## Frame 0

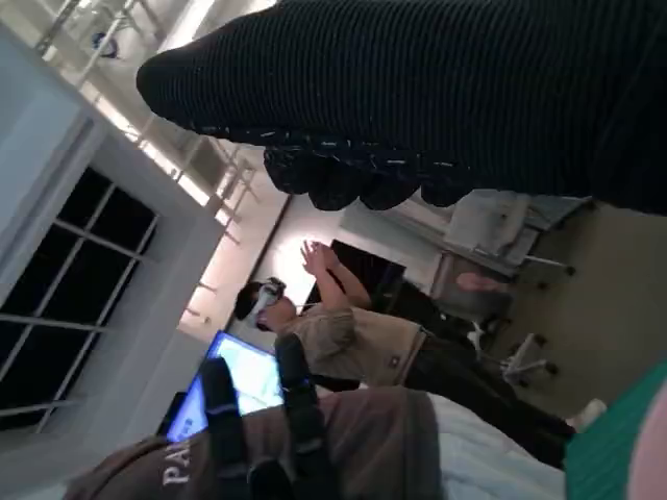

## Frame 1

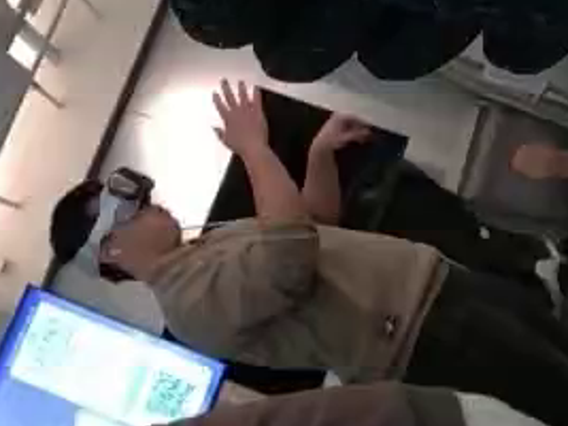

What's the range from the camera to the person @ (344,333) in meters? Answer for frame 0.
~1.51 m.
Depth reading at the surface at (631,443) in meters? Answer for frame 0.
~0.40 m.
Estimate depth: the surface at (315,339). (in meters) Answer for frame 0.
~1.53 m.
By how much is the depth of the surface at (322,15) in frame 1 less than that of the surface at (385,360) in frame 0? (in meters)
1.41 m.
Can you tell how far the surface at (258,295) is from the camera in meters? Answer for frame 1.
~1.39 m.
